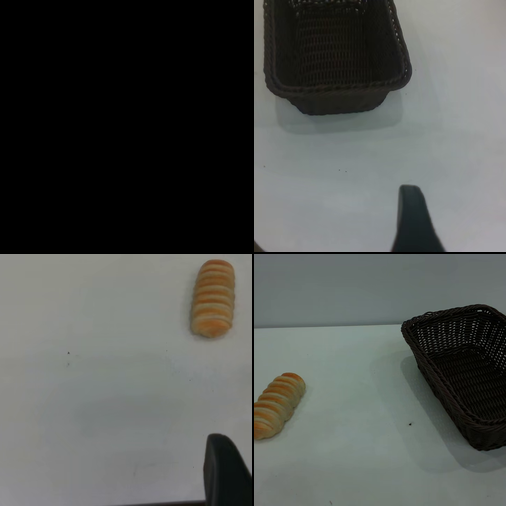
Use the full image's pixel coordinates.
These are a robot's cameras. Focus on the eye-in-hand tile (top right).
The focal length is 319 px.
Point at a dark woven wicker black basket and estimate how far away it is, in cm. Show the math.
Position in the image: (340, 86)
Edges: (264, 57), (409, 57)
Size in the image = 409 - 264 = 145 px
True size ≈ 19.7 cm
Depth = focal length · true size / size in the image = 319 · 19.7 / 145 = 43.3 cm
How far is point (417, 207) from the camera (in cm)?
10.5
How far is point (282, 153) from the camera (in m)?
0.48
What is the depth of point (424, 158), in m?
0.49
